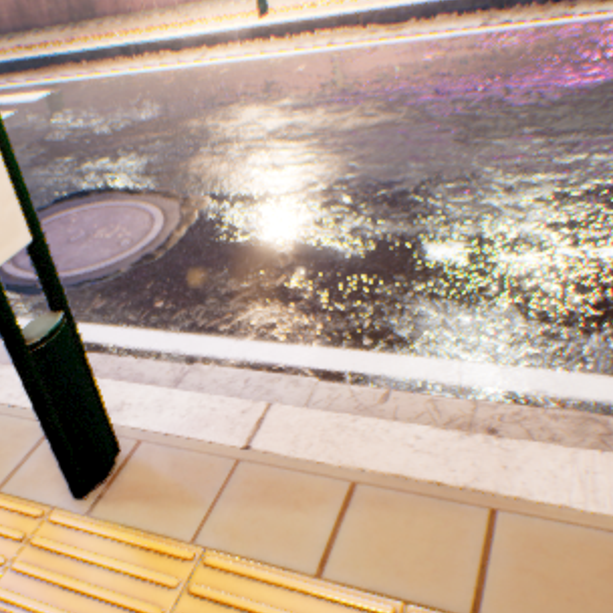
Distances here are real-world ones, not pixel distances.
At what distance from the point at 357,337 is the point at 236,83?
462cm

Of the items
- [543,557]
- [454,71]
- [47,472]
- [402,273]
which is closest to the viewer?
[543,557]

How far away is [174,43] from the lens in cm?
819

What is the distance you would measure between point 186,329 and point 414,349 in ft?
3.27

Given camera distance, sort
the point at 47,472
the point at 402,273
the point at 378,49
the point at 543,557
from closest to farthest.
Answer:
1. the point at 543,557
2. the point at 47,472
3. the point at 402,273
4. the point at 378,49

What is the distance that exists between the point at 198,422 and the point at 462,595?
0.94 meters

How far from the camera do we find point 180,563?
153 cm

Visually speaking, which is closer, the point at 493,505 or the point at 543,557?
the point at 543,557

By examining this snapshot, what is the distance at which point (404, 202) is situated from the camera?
12.4ft

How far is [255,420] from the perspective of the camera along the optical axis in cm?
200

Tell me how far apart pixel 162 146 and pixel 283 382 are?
3.40 meters

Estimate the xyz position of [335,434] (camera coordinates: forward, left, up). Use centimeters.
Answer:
(191, -8, -39)

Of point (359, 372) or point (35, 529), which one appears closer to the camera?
point (35, 529)

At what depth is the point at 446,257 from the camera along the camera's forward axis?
3209 mm

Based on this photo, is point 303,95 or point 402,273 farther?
point 303,95

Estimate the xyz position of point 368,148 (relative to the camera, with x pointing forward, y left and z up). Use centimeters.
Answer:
(459, -35, 99)

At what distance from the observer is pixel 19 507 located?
172cm

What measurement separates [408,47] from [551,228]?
3.97 metres

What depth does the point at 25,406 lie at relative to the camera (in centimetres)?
216

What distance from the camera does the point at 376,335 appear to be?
271 cm

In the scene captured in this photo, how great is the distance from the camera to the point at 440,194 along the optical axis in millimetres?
3813

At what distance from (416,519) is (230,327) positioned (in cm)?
146

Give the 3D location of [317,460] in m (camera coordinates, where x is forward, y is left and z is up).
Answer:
(1.83, -0.03, -0.44)
